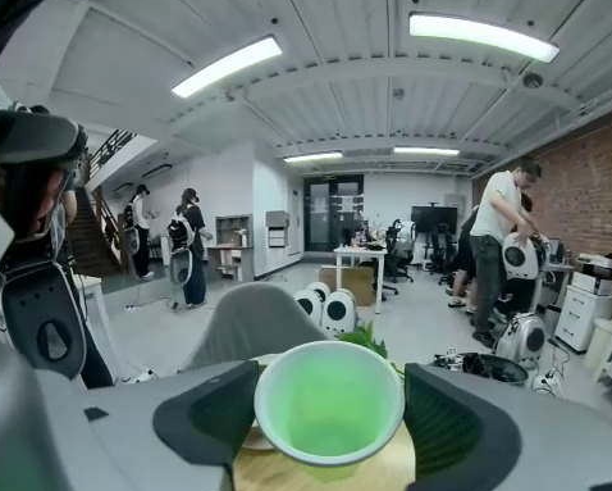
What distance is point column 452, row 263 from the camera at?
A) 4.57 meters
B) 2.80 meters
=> B)
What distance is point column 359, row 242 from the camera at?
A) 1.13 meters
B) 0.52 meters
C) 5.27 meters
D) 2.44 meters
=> D)
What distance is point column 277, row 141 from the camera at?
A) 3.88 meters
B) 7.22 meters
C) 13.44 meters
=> A)
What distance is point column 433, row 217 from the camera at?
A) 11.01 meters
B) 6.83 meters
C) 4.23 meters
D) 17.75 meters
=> C)
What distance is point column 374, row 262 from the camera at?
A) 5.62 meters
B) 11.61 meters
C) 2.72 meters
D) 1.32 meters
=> C)
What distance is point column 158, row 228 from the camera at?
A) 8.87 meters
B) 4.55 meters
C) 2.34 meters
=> B)
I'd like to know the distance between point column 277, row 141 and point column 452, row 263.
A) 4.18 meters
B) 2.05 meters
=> A)
